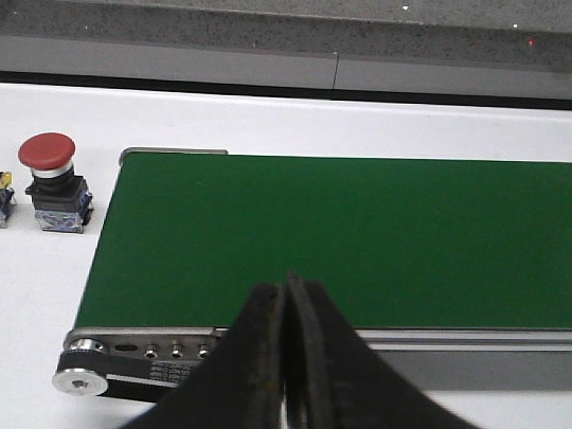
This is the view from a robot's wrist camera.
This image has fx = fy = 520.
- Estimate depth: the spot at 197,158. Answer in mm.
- 389 mm
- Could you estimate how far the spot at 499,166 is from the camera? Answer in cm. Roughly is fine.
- 41 cm
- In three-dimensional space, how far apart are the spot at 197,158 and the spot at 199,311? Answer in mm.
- 134 mm
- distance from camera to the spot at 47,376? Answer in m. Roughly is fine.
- 0.34 m
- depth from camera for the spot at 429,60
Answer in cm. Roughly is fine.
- 54 cm
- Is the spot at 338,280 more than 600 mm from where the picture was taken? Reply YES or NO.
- NO
